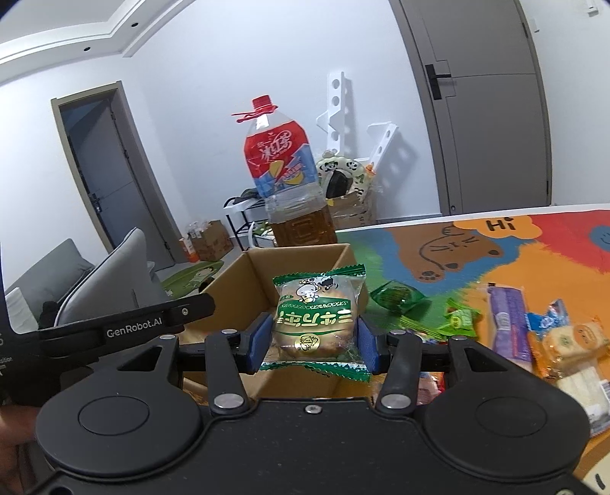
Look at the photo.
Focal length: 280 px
Prompt: Find the depth of the surface at (373, 80).
Response: Somewhere near 5.0ft.

Prompt: What distance separates the surface at (119, 283) from the camera?
Response: Looks like 1.4ft.

Prompt: How far is the surface at (222, 252) beyond the surface at (216, 47) as seen from the camera?
Response: Roughly 2.8ft farther from the camera.

Prompt: what depth is the surface at (199, 82) at
Response: Close to 6.2ft.

Prompt: Quick sanity check: the surface at (315, 150) more than 3ft out from the camera? Write 1 for yes and 0 for no.
Response: 1

Prompt: Tell me how far into the scene the surface at (180, 114) sits, measured from the camera.
Response: 6.8ft from the camera.

Prompt: How long would a straight line from the surface at (222, 252) to the surface at (315, 150) be?
Response: Best guess: 4.2ft.

